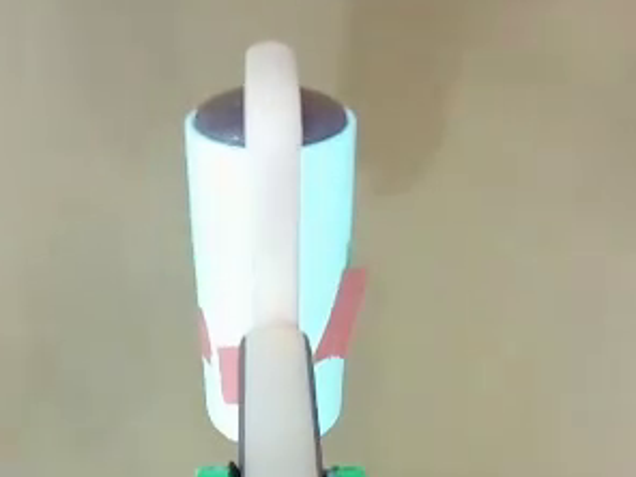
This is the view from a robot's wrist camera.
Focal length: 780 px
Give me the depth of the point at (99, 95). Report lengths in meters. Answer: I'd say 0.348 meters.
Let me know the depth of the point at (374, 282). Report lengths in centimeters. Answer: Around 37.3 centimeters.
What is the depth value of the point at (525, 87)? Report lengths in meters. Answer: It's roughly 0.336 meters from the lens.
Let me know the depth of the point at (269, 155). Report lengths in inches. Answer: Its depth is about 6.5 inches.
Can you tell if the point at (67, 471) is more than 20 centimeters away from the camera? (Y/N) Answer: Y
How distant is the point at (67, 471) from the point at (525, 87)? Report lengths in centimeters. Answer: approx 32.6 centimeters
